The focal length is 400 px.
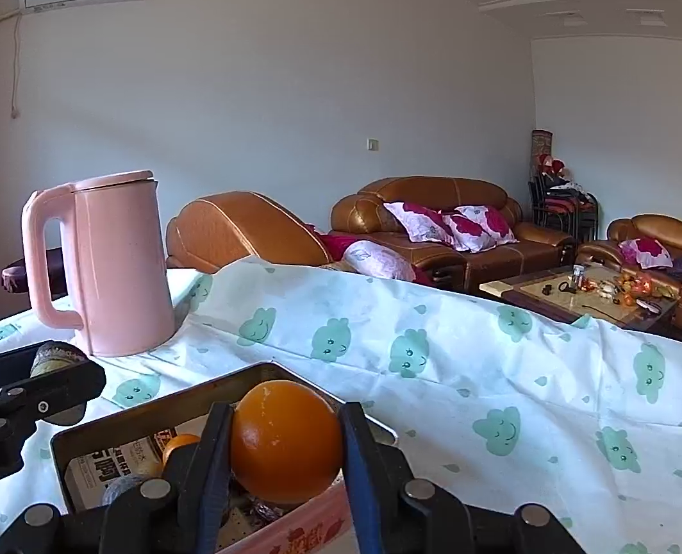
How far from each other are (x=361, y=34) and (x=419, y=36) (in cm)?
65.1

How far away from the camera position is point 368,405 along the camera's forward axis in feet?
1.120

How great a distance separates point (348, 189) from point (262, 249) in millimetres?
1759

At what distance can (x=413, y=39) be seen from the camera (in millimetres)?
2966

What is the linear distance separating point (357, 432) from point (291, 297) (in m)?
0.398

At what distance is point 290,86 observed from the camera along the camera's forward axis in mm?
2513

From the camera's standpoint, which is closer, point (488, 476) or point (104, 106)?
point (488, 476)

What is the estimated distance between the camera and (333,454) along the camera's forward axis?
97 mm

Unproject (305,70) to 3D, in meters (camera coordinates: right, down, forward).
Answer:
(-0.206, -1.482, 2.543)

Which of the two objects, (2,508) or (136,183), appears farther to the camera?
(136,183)

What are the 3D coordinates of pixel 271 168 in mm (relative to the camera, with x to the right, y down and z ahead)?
(-454, -737, 2573)

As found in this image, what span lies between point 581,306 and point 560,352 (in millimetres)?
1451

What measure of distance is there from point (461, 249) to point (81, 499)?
8.615ft

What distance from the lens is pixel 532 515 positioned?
0.062 m

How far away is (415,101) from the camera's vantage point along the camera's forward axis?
311.3 centimetres

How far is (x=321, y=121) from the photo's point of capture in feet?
8.840

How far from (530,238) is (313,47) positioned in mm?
2362

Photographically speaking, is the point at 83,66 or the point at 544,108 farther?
the point at 544,108

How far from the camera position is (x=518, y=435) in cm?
29.7

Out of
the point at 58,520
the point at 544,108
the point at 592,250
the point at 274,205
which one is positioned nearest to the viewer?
the point at 58,520

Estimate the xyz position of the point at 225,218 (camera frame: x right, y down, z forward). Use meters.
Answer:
(-0.426, -0.224, 1.417)

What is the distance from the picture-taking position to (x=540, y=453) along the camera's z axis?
0.890ft

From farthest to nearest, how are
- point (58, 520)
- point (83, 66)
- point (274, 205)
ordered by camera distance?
point (83, 66) > point (274, 205) > point (58, 520)
